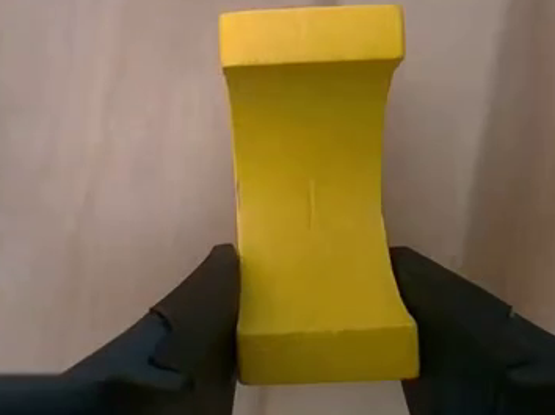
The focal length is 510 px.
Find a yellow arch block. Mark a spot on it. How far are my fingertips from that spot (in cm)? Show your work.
Where the fingertips would meet: pixel (306, 281), depth ≈ 11.0 cm
Yellow arch block: pixel (309, 58), depth ≈ 7.9 cm
Ahead = object depth − fingertip depth = 7.9 − 11.0 = -3.1 cm
Right of the fingertips ≈ -0.2 cm
Down from the fingertips ≈ -4.0 cm
Total distance = √(ahead² + right² + down²) = √((-3.1)² + (-0.2)² + (-4.0)²) = 5.1 cm
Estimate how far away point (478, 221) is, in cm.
12.4
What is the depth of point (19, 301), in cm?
12.6
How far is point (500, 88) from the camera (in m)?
0.12
